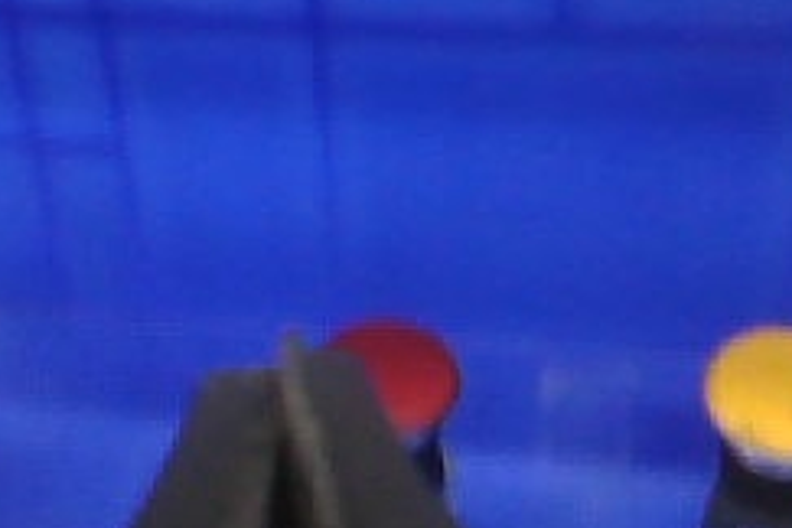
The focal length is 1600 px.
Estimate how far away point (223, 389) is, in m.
0.111
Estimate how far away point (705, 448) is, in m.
0.484
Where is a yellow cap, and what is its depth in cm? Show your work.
Location: (787, 392)
Endpoints: (787, 327), (787, 464)
Span in pixels = 464 − 327 = 137 px
Real span ≈ 3.6 cm
Depth = focal length × real span ÷ span in pixels = 1600 × 3.6 ÷ 137 = 42.0 cm
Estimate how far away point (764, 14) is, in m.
0.433
